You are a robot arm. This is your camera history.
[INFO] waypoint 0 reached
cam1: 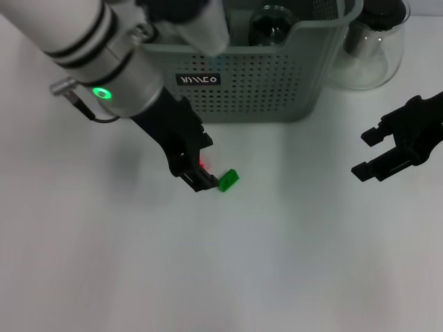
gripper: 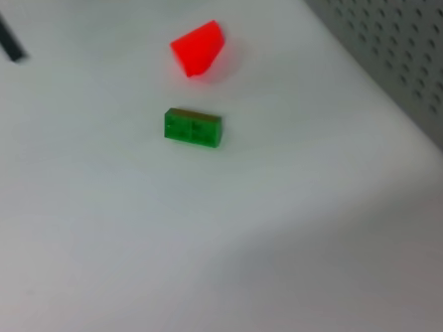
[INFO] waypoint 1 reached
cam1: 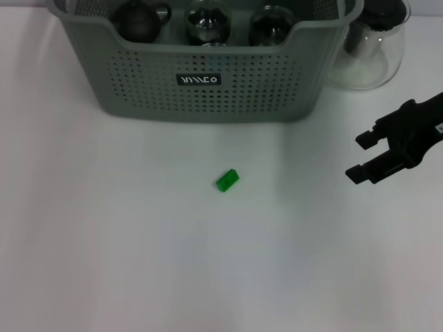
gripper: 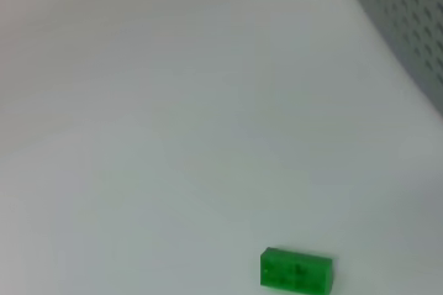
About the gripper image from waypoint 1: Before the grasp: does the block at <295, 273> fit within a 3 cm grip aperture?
Yes.
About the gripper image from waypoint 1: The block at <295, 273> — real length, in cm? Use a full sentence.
Along its longest axis, the block at <295, 273> measures 3.3 cm.
